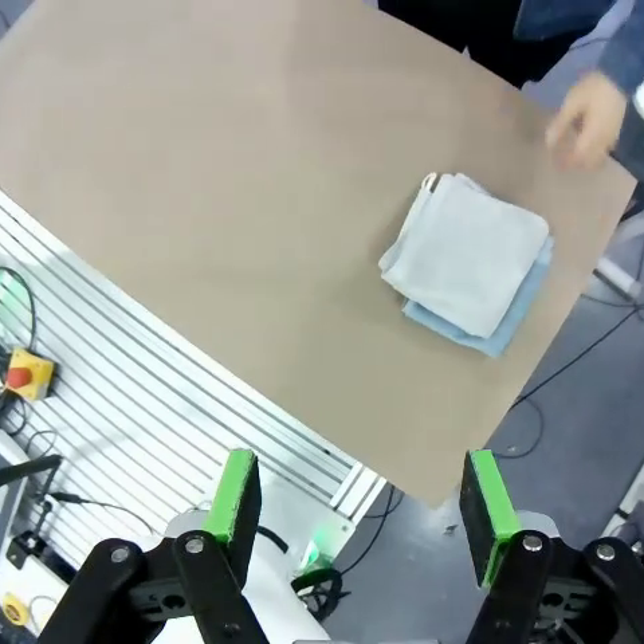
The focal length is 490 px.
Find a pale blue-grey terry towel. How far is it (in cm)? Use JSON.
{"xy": [513, 314], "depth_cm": 62.6}
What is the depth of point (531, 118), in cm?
67.0
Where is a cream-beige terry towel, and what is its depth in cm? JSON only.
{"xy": [468, 252], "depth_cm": 64.2}
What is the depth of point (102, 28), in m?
0.669
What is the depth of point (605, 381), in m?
1.548
